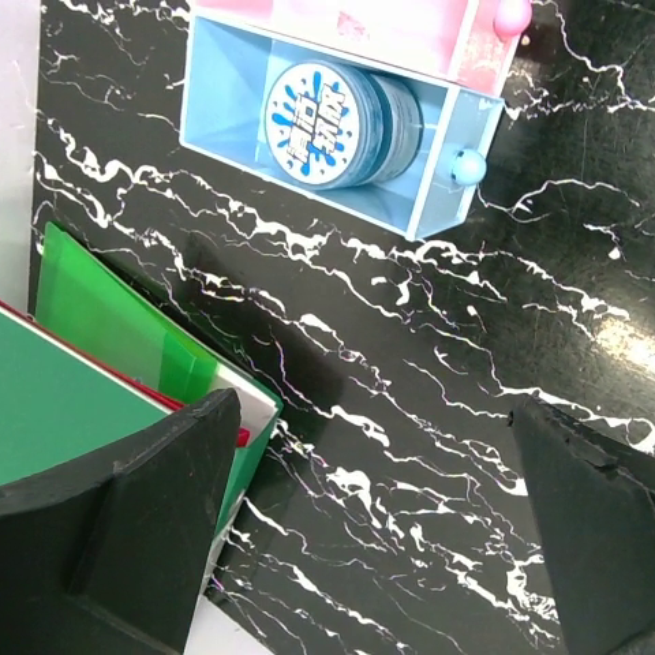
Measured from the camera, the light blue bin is 33 cm away.
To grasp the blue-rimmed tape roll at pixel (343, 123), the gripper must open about 6 cm.
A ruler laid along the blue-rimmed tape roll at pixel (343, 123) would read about 9 cm.
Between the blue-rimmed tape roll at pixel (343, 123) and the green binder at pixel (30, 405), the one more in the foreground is the blue-rimmed tape roll.
